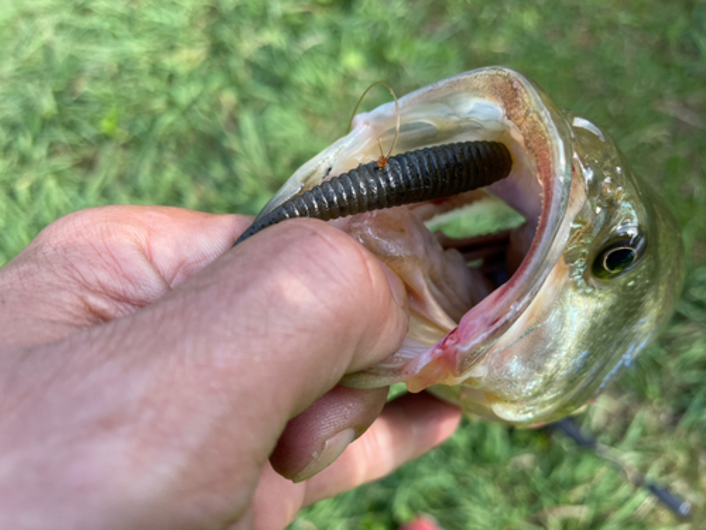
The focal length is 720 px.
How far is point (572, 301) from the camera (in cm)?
15.0
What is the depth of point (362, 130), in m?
0.14
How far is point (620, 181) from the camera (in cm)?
14.3
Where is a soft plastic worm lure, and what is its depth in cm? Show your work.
Location: (397, 184)
Edge pixels: (236, 243), (510, 156)
Span in pixels = √((510 − 236)² + (243 − 156)²) = 287 px
Actual span ≈ 5.5 cm
Depth = focal length × actual span / span in pixels = 720 × 5.5 / 287 = 13.8 cm
